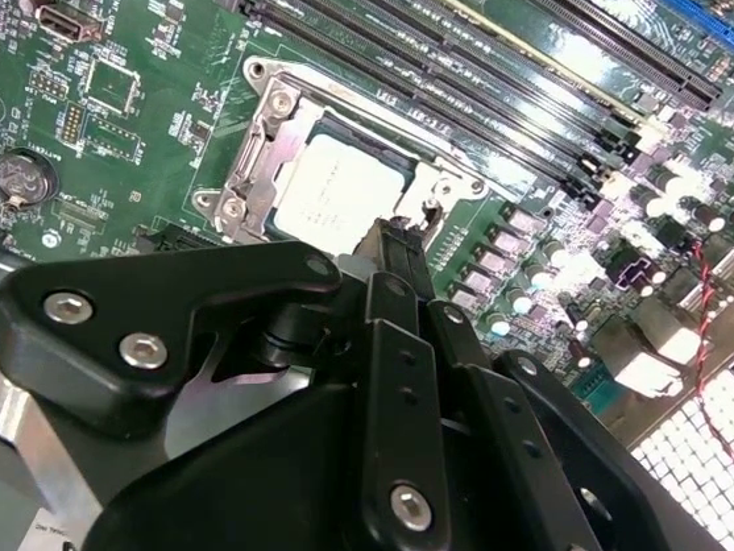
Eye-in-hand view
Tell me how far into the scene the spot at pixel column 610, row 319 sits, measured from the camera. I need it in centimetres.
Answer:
I'd say 24 cm.
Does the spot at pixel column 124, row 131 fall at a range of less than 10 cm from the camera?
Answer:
No.
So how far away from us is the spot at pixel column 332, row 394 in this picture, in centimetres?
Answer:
Its depth is about 9 cm.
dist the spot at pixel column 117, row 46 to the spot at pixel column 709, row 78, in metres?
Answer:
They're about 0.21 m apart.
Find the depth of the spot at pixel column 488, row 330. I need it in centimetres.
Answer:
It's about 24 cm away.
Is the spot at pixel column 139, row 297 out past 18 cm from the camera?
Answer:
No.
